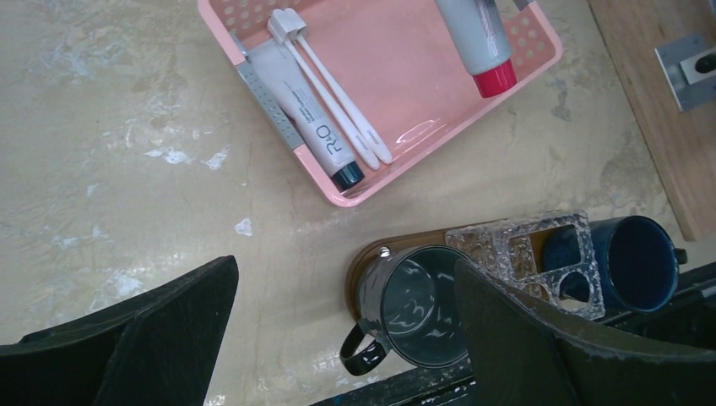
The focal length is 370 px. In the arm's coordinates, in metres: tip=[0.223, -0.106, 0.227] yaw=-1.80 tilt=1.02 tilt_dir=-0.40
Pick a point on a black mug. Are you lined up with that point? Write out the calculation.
Black mug: pixel (406, 283)
Going straight down, the gripper lands at: (295, 263)
Gap right in the image ≈ 0.103 m
Gap up in the image ≈ -0.019 m
Image right, in the arm's axes = (cos(yaw), sin(yaw)) = (cos(-1.80), sin(-1.80)) = (-0.227, -0.974)
Image up, in the arm's axes = (-sin(yaw), cos(yaw)) = (0.974, -0.227)
Move = gap right × image right + gap up × image up = 0.103 × (-0.227, -0.974) + (-0.019) × (0.974, -0.227) = (-0.042, -0.096) m
New position = tip + move = (0.223, -0.106) + (-0.042, -0.096) = (0.181, -0.202) m
Distance to move = √((-0.042)² + (-0.096)²) = 0.105 m
Lined up (within 0.02 m)? 0.105 ≥ 0.02, so no
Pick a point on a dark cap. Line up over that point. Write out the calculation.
Dark cap: pixel (346, 178)
Going straight down, the gripper lands at: (295, 263)
Gap right in the image ≈ 0.043 m
Gap up in the image ≈ 0.081 m
Image right, in the arm's axes = (cos(yaw), sin(yaw)) = (cos(-1.80), sin(-1.80)) = (-0.227, -0.974)
Image up, in the arm's axes = (-sin(yaw), cos(yaw)) = (0.974, -0.227)
Move = gap right × image right + gap up × image up = 0.043 × (-0.227, -0.974) + 0.081 × (0.974, -0.227) = (0.069, -0.060) m
New position = tip + move = (0.223, -0.106) + (0.069, -0.060) = (0.292, -0.166) m
Distance to move = √(0.069² + (-0.060)²) = 0.091 m
Lined up already (within 0.02 m)? 0.091 ≥ 0.02, so no
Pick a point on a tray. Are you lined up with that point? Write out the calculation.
Tray: pixel (381, 42)
Going straight down, the gripper lands at: (295, 263)
Gap right in the image ≈ 0.086 m
Gap up in the image ≈ 0.246 m
Image right, in the arm's axes = (cos(yaw), sin(yaw)) = (cos(-1.80), sin(-1.80)) = (-0.227, -0.974)
Image up, in the arm's axes = (-sin(yaw), cos(yaw)) = (0.974, -0.227)
Move = gap right × image right + gap up × image up = 0.086 × (-0.227, -0.974) + 0.246 × (0.974, -0.227) = (0.220, -0.140) m
New position = tip + move = (0.223, -0.106) + (0.220, -0.140) = (0.443, -0.246) m
Distance to move = √(0.220² + (-0.140)²) = 0.261 m
Lined up (within 0.02 m)? 0.261 ≥ 0.02, so no
